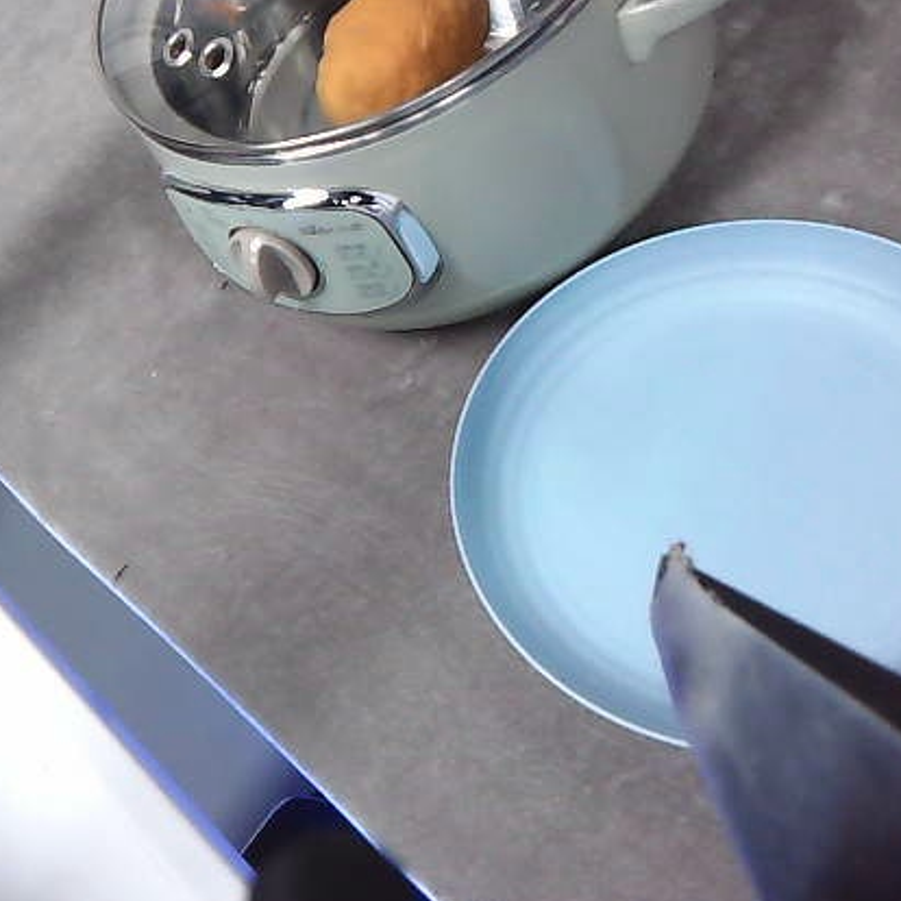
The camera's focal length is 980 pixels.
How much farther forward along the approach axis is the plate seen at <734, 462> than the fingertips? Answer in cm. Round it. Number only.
21
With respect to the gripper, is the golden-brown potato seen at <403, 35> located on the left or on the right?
right
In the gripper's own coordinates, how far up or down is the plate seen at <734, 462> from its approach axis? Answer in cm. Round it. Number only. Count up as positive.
-8
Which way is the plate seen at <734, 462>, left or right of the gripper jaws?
right
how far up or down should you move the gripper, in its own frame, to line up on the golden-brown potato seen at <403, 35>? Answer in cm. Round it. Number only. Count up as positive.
6
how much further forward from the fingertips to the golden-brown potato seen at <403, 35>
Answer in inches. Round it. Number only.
12
